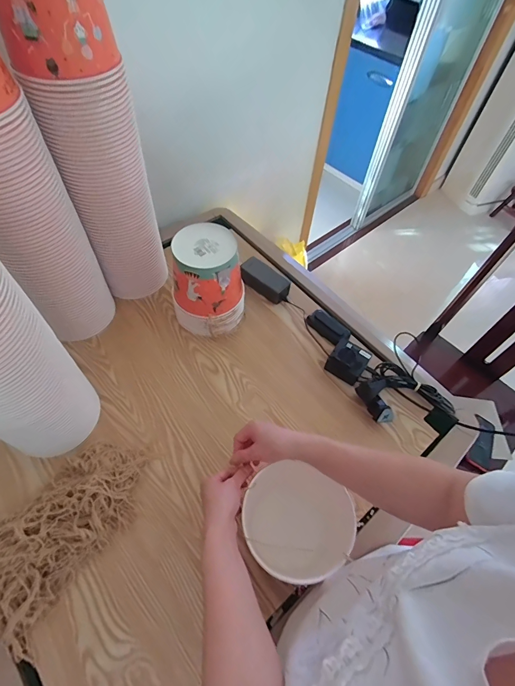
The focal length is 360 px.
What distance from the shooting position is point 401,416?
74.9cm

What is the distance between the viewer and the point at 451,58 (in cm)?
188.2

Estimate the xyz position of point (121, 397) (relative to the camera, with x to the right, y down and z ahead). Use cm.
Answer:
(-28.1, 11.2, 73.7)

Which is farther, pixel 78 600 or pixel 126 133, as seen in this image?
pixel 126 133

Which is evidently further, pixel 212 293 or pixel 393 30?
pixel 393 30

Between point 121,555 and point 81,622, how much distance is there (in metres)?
0.10

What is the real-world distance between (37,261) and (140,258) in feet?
0.77

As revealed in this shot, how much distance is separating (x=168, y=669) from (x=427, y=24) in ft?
8.09

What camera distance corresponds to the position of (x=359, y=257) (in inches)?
86.51

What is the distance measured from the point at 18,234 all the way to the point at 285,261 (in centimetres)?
62.0

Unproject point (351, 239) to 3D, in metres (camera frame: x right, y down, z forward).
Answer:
(0.603, -0.668, 2.290)

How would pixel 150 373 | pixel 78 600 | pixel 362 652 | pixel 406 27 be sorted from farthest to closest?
pixel 406 27
pixel 150 373
pixel 78 600
pixel 362 652

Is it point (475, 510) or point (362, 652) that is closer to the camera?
point (362, 652)

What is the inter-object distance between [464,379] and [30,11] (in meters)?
1.43

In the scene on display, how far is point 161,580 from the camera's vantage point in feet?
1.87

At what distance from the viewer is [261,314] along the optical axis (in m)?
0.88

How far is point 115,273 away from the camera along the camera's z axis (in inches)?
32.02

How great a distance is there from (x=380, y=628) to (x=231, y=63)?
4.838 feet

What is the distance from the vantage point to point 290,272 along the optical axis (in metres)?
0.96

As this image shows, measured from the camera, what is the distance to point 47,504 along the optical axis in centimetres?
57.7

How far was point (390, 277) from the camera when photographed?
2252mm

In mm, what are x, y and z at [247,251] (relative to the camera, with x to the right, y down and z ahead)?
(-30, -263, 1021)

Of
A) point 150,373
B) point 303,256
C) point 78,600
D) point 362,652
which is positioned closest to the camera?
point 362,652
